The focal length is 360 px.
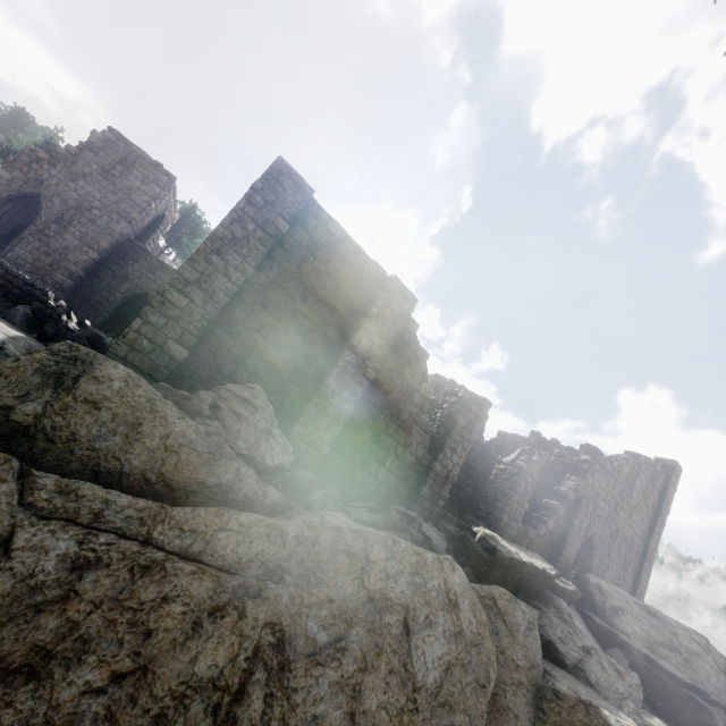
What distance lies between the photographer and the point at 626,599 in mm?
16406

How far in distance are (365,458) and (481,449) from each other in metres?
12.7

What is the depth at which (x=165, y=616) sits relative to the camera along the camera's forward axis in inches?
187

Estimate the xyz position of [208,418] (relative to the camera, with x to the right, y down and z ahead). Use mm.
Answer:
(-3043, 1081, 7133)

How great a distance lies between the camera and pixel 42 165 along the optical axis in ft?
65.2

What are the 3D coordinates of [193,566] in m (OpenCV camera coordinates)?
(-2.43, 2.91, 5.19)

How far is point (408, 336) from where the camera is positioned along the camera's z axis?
41.4ft

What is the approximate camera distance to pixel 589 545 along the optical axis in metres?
20.0

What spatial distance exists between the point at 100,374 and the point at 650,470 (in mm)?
29081

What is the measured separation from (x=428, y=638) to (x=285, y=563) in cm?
294

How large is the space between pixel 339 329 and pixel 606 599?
1680 centimetres

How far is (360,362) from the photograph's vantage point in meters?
11.2

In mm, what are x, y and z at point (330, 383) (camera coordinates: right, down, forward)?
(-953, 618, 10695)

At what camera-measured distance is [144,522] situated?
5301 mm

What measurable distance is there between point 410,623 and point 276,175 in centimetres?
1077

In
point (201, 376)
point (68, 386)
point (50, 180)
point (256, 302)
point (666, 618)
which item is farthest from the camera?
point (50, 180)

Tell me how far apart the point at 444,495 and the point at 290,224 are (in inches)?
414

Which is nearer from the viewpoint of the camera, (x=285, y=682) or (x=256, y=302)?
(x=285, y=682)

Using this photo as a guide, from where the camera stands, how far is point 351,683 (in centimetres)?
542

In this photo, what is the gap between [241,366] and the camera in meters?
9.69

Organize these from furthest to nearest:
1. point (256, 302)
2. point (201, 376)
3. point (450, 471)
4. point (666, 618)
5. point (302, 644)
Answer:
1. point (666, 618)
2. point (450, 471)
3. point (256, 302)
4. point (201, 376)
5. point (302, 644)

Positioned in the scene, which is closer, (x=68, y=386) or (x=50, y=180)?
(x=68, y=386)

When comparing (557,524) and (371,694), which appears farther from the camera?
(557,524)
